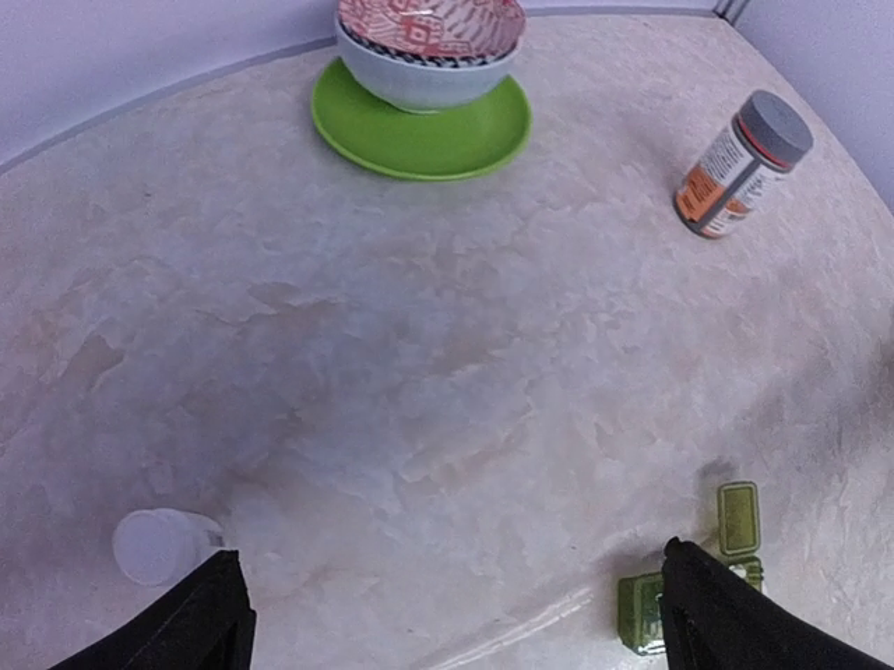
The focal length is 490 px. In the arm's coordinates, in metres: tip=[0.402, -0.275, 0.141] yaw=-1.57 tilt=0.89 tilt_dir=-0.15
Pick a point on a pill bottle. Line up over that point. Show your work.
Pill bottle: at (764, 140)
Where the gripper would land: (405, 561)
Gap right in the image ≈ 0.199 m
Gap up in the image ≈ 0.207 m
Image right, in the arm's axes = (cos(yaw), sin(yaw)) = (cos(-1.57), sin(-1.57)) = (0.001, -1.000)
Image up, in the arm's axes = (-sin(yaw), cos(yaw)) = (1.000, 0.001)
Move = gap right × image right + gap up × image up = 0.199 × (0.001, -1.000) + 0.207 × (1.000, 0.001) = (0.207, -0.199) m
Target = tip + move = (0.402, -0.275) + (0.207, -0.199) = (0.609, -0.474) m
Distance to move = √(0.207² + (-0.199)²) = 0.287 m
Already lined up (within 0.02 m)? 0.287 ≥ 0.02, so no
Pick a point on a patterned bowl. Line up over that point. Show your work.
Patterned bowl: at (433, 28)
Where the gripper would land: (405, 561)
Gap right in the image ≈ 0.008 m
Gap up in the image ≈ 0.337 m
Image right, in the arm's axes = (cos(yaw), sin(yaw)) = (cos(-1.57), sin(-1.57)) = (0.001, -1.000)
Image up, in the arm's axes = (-sin(yaw), cos(yaw)) = (1.000, 0.001)
Move = gap right × image right + gap up × image up = 0.008 × (0.001, -1.000) + 0.337 × (1.000, 0.001) = (0.337, -0.008) m
Target = tip + move = (0.402, -0.275) + (0.337, -0.008) = (0.739, -0.283) m
Distance to move = √(0.337² + (-0.008)²) = 0.337 m
Already lined up (within 0.02 m)? 0.337 ≥ 0.02, so no
